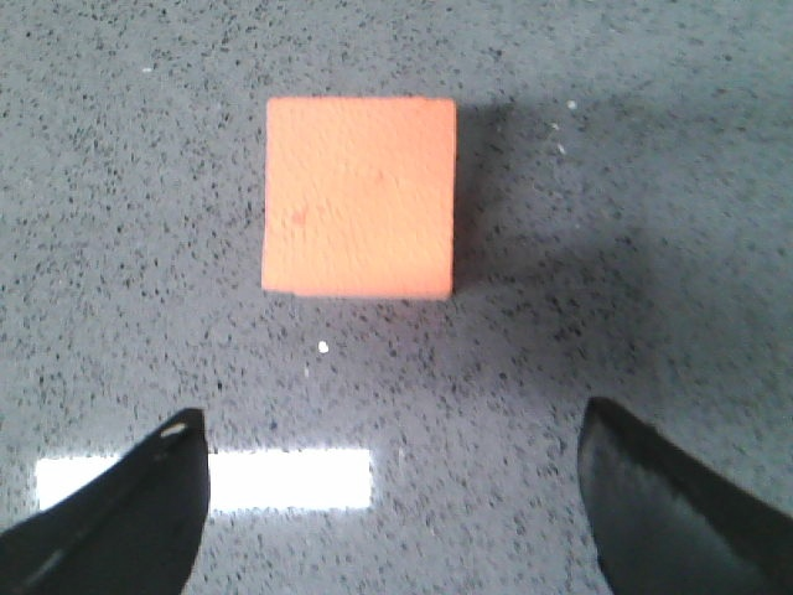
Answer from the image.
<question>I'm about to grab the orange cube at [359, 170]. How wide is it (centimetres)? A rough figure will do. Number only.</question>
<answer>6</answer>
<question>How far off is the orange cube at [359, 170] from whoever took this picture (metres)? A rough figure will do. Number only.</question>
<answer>0.19</answer>
